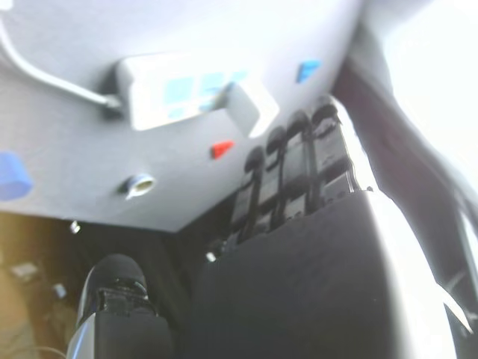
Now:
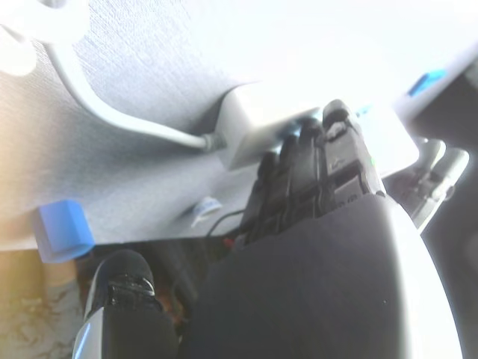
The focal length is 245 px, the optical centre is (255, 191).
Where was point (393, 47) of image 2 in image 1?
[252, 37]
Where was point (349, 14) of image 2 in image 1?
[196, 10]
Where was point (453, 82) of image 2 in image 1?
[341, 74]
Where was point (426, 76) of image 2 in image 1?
[303, 65]
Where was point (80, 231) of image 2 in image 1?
[20, 172]
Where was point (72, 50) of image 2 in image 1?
[8, 26]
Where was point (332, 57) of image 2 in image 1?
[200, 41]
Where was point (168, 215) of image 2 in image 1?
[104, 190]
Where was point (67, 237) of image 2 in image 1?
[10, 175]
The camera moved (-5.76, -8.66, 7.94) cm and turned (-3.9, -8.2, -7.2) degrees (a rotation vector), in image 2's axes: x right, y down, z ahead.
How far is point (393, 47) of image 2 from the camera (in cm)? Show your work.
Same point in image 1: (252, 37)
Lens distortion: small
Corrected for the turn = (252, 37) rotated by (3.9, 8.2, 7.2) degrees = (310, 13)
Disparity in x = 310 - 393 = -83 px
Pixels from centre = 310 - 255 = 55 px
Depth = (focal length * move right - pixels from centre * move ahead) / disparity = (245 * (-5.76) - 55 * 7.94) / (-83) = (-1411.2 - 436.7) / (-83) = -1847.9 / (-83) = 22.3 cm
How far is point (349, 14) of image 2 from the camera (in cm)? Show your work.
Same point in image 1: (196, 10)
Lens distortion: small
Corrected for the turn = (196, 10) rotated by (3.9, 8.2, 7.2) degrees = (255, -18)
Disparity in x = 255 - 349 = -94 px
Pixels from centre = 255 - 255 = 0 px
Depth = (focal length * move right - pixels from centre * move ahead) / disparity = (245 * (-5.76) - 0 * 7.94) / (-94) = (-1411.2 - 0) / (-94) = -1411.2 / (-94) = 15.0 cm
